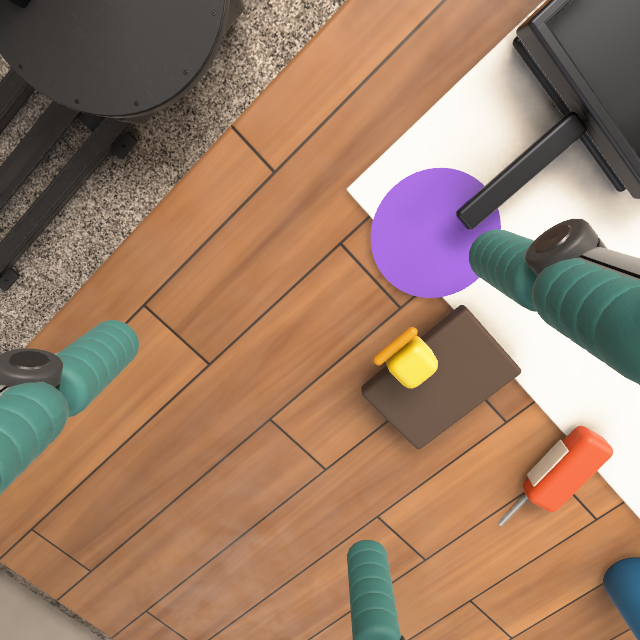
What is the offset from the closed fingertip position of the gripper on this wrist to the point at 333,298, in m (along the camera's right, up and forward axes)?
(0.010, 0.045, 0.259)

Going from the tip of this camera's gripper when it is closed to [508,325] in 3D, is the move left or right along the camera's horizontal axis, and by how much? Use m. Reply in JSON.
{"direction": "right", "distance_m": 0.168}

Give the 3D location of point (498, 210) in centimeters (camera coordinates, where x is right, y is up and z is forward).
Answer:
(14.9, 9.1, 39.5)

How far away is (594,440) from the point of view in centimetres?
43.6

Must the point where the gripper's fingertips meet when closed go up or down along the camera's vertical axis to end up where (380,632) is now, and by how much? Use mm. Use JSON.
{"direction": "down", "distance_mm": 73}

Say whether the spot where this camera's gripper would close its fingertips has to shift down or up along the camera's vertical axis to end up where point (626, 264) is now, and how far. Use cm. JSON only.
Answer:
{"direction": "up", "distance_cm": 3.6}

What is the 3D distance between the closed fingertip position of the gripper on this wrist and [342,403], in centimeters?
29.9

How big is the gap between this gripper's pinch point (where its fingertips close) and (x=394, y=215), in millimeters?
265

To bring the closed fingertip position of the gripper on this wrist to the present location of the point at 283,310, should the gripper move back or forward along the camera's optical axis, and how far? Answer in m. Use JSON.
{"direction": "forward", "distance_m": 0.263}

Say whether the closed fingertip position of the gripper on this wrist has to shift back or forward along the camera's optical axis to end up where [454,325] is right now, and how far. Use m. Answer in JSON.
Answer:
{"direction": "forward", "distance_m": 0.238}

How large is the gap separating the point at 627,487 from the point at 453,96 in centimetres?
41.9

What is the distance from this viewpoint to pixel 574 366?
44.0 cm

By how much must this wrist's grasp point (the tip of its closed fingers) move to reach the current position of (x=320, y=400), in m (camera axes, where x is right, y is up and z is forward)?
(-0.001, -0.052, 0.292)

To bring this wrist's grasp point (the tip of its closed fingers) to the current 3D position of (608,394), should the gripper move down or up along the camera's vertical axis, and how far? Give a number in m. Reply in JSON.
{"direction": "down", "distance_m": 0.045}

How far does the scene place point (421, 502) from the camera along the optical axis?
495 mm

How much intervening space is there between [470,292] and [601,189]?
13.2 cm

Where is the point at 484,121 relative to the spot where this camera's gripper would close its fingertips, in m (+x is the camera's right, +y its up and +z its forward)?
(0.128, 0.182, 0.208)

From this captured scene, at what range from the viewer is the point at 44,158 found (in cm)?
111.0

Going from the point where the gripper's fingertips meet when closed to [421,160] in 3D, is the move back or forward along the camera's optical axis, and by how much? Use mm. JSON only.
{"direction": "forward", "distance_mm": 218}

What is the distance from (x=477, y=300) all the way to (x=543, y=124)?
14.9 centimetres
